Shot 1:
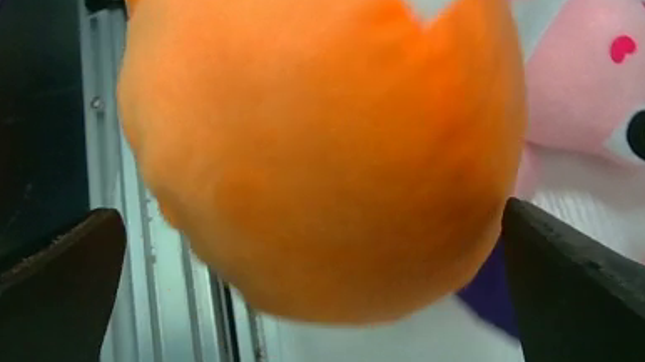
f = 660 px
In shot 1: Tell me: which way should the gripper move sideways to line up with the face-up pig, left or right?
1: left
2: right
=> 2
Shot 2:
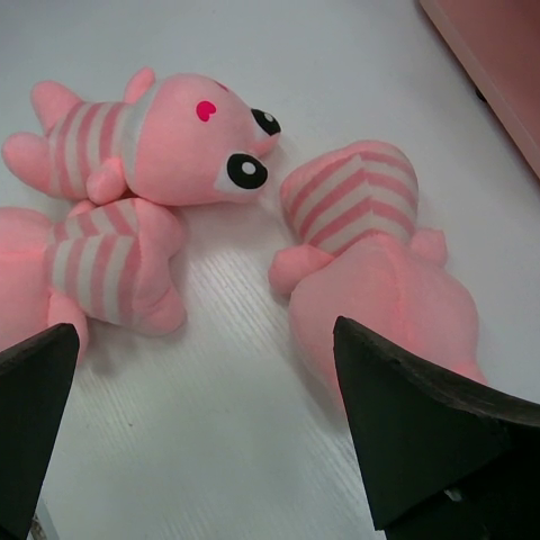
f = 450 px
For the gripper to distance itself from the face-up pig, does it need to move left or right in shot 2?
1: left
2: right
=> 2
